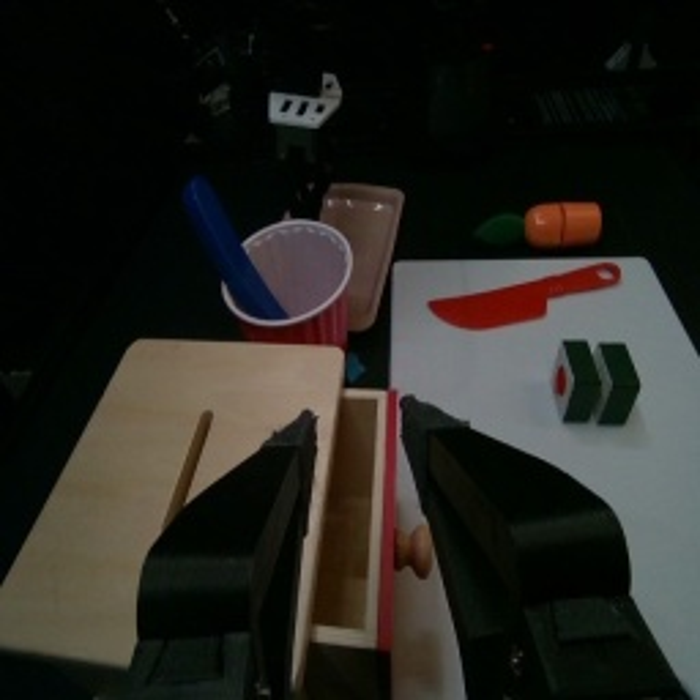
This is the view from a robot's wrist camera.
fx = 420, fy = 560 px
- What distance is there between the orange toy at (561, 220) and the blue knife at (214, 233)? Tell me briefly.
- The distance is about 353 mm.
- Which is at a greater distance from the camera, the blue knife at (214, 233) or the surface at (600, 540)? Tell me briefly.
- The blue knife at (214, 233) is further.
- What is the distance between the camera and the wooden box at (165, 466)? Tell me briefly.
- 222 mm or so.
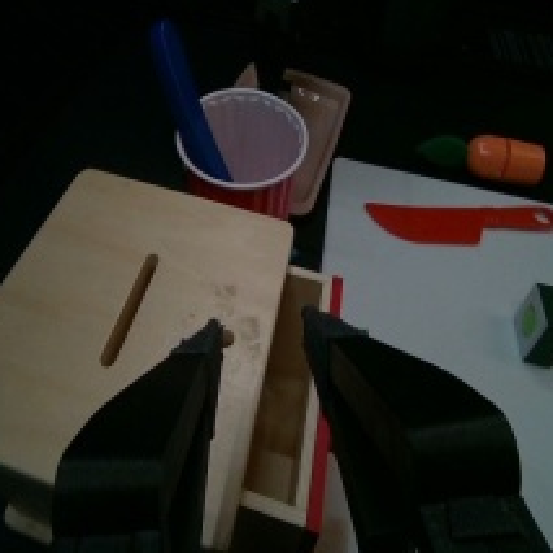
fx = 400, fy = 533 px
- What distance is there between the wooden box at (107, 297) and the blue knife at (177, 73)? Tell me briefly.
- The distance is about 133 mm.
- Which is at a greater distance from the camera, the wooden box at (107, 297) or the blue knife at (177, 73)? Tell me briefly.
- The blue knife is further.
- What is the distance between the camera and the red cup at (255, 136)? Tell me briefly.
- 339 mm or so.
